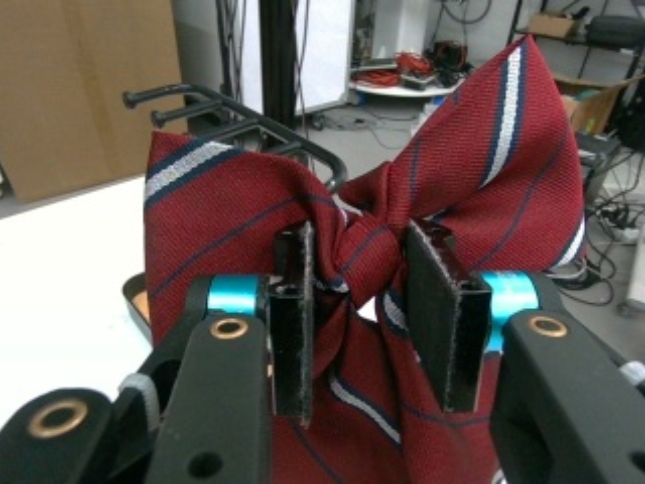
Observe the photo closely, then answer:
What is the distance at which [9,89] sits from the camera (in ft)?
5.031

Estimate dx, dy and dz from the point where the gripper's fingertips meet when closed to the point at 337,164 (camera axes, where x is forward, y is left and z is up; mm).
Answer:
(121, -1, 48)

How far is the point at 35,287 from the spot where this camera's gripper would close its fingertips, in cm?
41.8

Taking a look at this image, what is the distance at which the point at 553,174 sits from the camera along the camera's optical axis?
0.297 ft

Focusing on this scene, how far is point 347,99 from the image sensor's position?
2689 mm

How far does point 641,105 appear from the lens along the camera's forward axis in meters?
2.198

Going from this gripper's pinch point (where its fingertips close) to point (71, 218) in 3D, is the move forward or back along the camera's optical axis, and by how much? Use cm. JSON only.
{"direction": "forward", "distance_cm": 41.4}

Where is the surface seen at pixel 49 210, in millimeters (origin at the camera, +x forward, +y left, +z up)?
(540, 342, 39)

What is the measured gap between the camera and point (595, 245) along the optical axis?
163.7 centimetres

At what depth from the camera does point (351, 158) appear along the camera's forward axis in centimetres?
216.3

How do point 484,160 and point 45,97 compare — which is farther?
point 45,97

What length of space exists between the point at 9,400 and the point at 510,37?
125.73 inches

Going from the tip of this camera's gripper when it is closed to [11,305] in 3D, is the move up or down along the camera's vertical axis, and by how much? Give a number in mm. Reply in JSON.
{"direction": "down", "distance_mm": 52}

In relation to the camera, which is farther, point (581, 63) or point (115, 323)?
point (581, 63)

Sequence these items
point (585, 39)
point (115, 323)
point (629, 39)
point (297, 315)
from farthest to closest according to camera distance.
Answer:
1. point (585, 39)
2. point (629, 39)
3. point (115, 323)
4. point (297, 315)

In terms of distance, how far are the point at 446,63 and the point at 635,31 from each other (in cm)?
102.5

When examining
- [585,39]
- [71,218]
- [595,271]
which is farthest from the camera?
[585,39]

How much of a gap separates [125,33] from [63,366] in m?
1.706

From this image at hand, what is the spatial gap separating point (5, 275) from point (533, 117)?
0.499 meters

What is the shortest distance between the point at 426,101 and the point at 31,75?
81.61 inches

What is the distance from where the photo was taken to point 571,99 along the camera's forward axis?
209.9cm

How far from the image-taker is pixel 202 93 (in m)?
0.318

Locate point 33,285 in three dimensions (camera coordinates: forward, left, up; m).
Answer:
(0.420, 0.282, -0.042)

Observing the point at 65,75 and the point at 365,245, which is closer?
the point at 365,245

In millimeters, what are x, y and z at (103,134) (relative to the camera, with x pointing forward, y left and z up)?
(1802, 912, 450)

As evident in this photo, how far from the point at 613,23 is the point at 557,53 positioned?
39.5 cm

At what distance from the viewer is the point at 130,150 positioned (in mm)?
1903
